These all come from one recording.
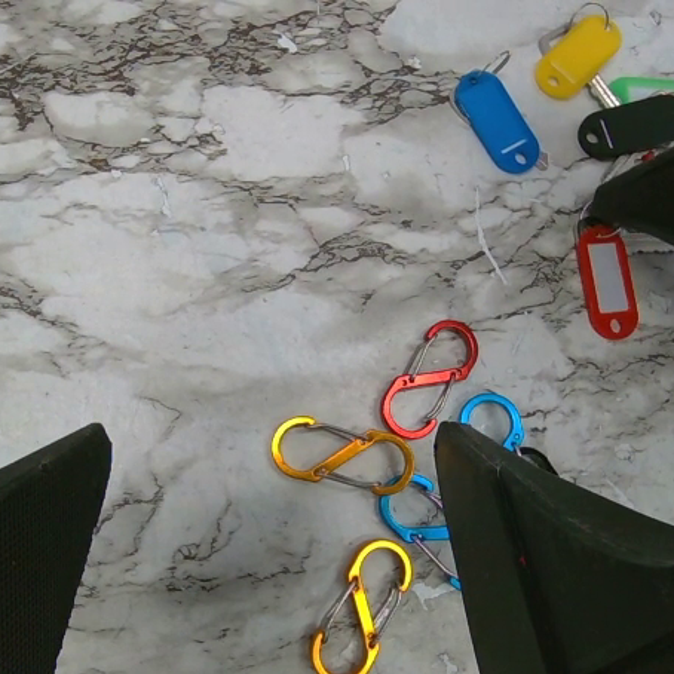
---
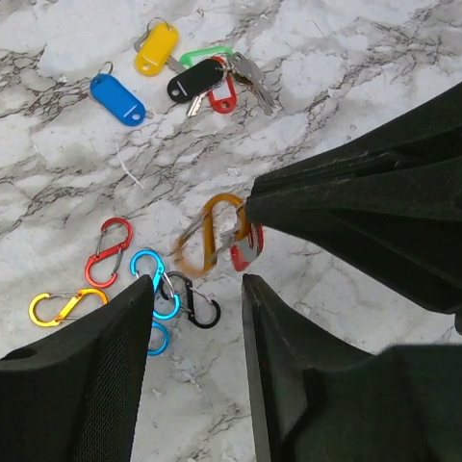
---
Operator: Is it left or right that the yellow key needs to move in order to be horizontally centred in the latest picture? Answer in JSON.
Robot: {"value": "right"}
